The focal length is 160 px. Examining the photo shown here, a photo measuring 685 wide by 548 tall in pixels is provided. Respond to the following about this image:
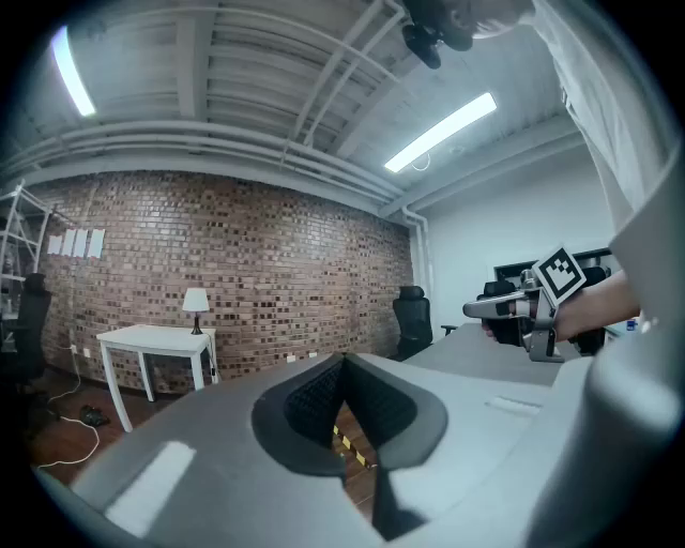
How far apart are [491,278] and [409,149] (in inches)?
77.42

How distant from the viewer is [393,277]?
2615 millimetres

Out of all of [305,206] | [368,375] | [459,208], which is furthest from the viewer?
[459,208]

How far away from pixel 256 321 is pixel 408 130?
108.69 inches

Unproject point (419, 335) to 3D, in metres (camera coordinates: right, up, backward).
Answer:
(0.885, -0.725, -1.714)

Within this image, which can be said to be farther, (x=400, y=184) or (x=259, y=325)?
(x=400, y=184)

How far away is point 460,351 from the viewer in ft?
2.36

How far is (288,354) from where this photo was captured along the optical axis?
158.2 cm

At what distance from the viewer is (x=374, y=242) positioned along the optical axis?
8.135 feet

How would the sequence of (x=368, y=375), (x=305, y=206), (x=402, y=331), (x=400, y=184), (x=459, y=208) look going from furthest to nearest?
(x=400, y=184)
(x=459, y=208)
(x=305, y=206)
(x=402, y=331)
(x=368, y=375)

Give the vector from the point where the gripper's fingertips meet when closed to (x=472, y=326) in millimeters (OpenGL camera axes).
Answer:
(1193, -444, -1112)

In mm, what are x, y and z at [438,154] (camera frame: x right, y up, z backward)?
(1340, 1679, -1771)

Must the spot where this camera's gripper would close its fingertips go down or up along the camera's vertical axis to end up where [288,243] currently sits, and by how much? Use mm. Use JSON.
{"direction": "up", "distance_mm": 394}

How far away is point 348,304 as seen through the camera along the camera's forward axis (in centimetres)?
207.5

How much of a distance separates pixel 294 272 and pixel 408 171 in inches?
89.87

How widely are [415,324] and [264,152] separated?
8.366 ft

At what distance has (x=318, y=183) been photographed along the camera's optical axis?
6.756 ft

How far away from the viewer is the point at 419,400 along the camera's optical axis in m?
0.05

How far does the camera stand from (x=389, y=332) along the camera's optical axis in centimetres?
241.1

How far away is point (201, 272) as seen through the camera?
1242 mm

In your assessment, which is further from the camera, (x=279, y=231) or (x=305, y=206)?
(x=305, y=206)

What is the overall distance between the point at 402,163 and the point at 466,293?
198.0 centimetres

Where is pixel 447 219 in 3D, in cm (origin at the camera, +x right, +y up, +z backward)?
(172.8, 88.7, -231.8)

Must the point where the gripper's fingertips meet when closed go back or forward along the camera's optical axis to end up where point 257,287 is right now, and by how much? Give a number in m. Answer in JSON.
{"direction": "forward", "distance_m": 1.408}

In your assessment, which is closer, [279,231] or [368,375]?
[368,375]

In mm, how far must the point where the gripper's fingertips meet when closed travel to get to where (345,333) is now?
2017

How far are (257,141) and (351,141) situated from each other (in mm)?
1094
